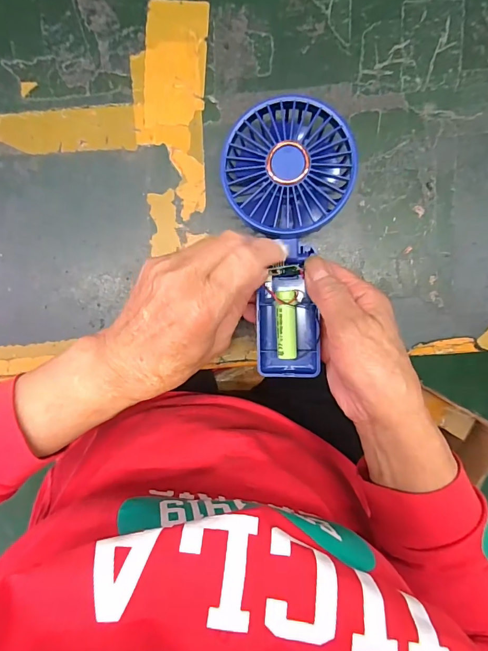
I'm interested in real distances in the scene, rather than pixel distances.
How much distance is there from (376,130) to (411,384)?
19.1cm

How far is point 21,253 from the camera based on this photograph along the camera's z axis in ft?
0.983

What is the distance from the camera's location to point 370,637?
175 millimetres

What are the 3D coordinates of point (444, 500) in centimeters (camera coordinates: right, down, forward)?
(12.9, 11.3, 24.9)

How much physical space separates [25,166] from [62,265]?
7.7 cm

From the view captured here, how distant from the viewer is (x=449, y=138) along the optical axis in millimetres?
292

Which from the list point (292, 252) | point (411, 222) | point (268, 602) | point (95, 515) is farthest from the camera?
point (411, 222)

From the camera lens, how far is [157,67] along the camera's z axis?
287 mm

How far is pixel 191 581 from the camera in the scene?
0.599 ft

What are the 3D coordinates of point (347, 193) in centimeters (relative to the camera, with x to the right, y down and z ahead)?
(6.7, -8.5, 25.2)

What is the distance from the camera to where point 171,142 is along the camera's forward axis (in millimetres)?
292

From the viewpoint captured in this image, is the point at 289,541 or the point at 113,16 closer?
the point at 289,541

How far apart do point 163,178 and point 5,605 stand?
270mm

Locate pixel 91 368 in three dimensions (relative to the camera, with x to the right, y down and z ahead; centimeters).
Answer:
(-9.5, 2.7, 23.8)

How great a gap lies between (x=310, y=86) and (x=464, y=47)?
0.371ft

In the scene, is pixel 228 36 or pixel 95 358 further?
pixel 228 36

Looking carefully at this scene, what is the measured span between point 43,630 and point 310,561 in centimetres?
12.1

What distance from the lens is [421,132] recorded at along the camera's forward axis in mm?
292

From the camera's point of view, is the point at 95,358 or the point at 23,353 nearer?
the point at 95,358

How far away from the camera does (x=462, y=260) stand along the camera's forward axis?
11.81 inches

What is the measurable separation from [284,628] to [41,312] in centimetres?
26.6

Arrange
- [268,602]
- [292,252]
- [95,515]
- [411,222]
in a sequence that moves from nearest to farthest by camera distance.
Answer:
[268,602] → [95,515] → [292,252] → [411,222]

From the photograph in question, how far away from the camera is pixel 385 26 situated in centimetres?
28.4
